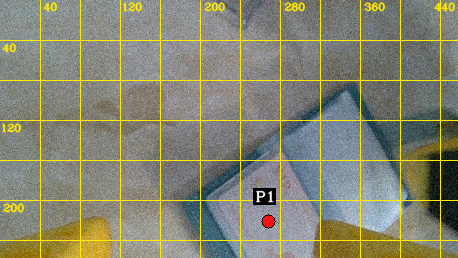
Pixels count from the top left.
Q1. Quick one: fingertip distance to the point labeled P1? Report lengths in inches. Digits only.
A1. 3.6

